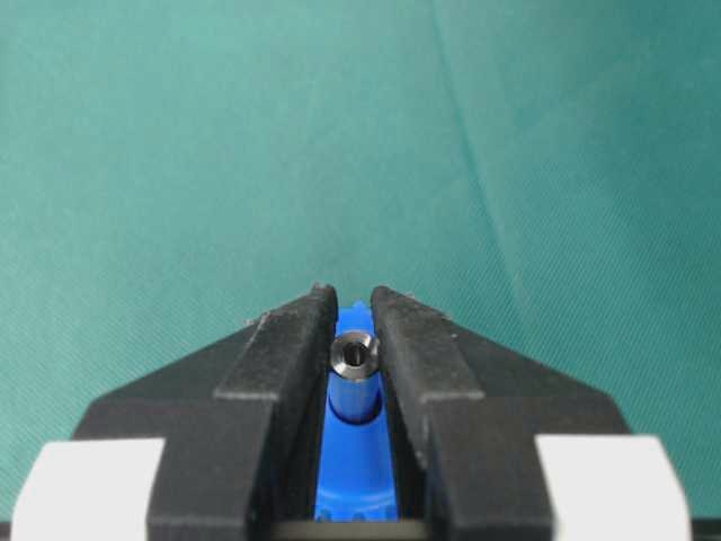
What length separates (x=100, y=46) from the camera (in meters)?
0.281

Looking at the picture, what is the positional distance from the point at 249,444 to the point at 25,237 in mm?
201

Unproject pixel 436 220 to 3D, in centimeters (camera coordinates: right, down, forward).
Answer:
(2.9, -2.2, 26.2)

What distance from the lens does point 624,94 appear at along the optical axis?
0.966 ft

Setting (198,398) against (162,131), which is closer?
(198,398)

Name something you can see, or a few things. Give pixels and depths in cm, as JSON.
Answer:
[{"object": "gear", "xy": [352, 473], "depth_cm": 18.2}, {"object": "shaft", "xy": [354, 354], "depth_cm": 15.5}]

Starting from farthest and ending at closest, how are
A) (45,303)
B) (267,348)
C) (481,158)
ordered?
1. (481,158)
2. (45,303)
3. (267,348)

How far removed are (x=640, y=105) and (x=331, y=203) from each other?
0.438 feet

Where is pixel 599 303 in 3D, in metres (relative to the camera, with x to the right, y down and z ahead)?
(0.084, 0.008, 0.253)

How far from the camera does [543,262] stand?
258 mm

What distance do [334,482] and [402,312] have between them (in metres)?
0.069

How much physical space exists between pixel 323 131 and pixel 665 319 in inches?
5.48

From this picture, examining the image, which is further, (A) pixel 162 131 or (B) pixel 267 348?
(A) pixel 162 131

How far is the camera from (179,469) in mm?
70

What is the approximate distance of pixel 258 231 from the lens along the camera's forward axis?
0.831 feet

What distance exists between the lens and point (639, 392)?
0.241m

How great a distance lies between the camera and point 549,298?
252 mm

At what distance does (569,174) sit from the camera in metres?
0.275
